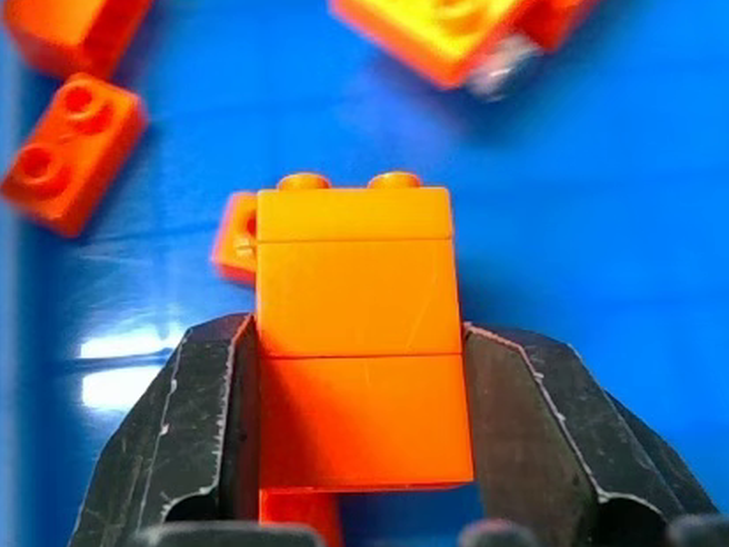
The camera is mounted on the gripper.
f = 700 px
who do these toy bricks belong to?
i can't tell who owns them from a photo.

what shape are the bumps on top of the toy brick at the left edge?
they're round, like short little cylinders.

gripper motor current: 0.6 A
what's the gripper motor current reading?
it's 0.6 A

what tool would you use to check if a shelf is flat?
a spirit level

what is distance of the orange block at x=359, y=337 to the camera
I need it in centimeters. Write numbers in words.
Eleven centimetres

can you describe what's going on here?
a dark, scuffed gripper is holding a stack of orange toy bricks between its two jaws. more orange and reddish bricks lie blurred around it on a shiny blue surface, along with a small silvery thing near the top right.

